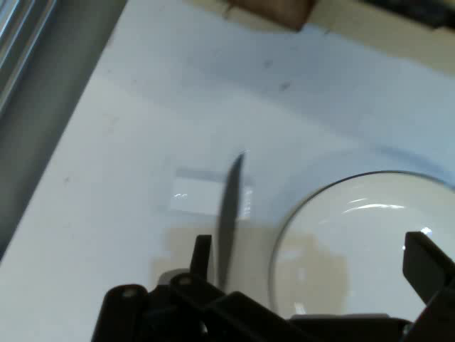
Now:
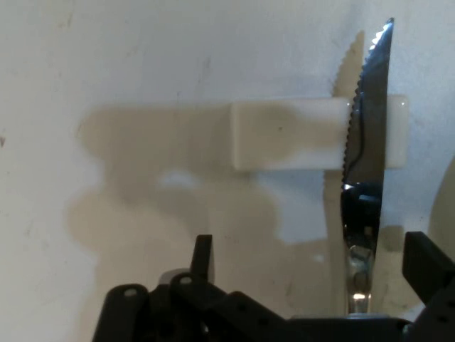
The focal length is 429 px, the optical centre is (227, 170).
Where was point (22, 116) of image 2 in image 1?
[79, 168]
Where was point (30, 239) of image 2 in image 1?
[66, 230]
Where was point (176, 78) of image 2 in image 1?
[154, 162]
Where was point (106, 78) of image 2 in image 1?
[122, 157]
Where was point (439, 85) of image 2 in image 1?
[275, 185]
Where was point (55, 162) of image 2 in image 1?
[88, 193]
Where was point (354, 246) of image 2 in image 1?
[220, 258]
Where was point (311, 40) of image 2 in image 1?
[219, 154]
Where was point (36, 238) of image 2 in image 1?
[69, 230]
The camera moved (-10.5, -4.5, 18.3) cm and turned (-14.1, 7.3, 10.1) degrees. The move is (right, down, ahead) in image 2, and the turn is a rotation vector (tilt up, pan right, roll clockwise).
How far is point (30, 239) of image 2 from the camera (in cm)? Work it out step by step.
Match in image 1: (66, 230)
Lens distortion: small
With the camera's turn undone = (66, 230) rotated by (14.1, -7.3, -10.1) degrees = (7, 158)
Disparity in y = 158 - 239 = -81 px
Pixels from centre = 158 - 170 = -12 px
Depth = (focal length * move down - pixels from centre * move ahead) / disparity = (429 * (-4.5) - (-12) * 18.3) / (-81) = (-1930.5 - (-219.6)) / (-81) = -1710.9 / (-81) = 21.1 cm
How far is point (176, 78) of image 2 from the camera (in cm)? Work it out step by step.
Match in image 1: (154, 162)
Lens distortion: small
With the camera's turn undone = (154, 162) rotated by (14.1, -7.3, -10.1) degrees = (83, 71)
Disparity in x = 83 - 176 = -93 px
Pixels from centre = 83 - 227 = -144 px
Depth = (focal length * move right - pixels from centre * move ahead) / disparity = (429 * (-10.5) - (-144) * 18.3) / (-93) = (-4504.5 - (-2635.2)) / (-93) = -1869.3 / (-93) = 20.1 cm
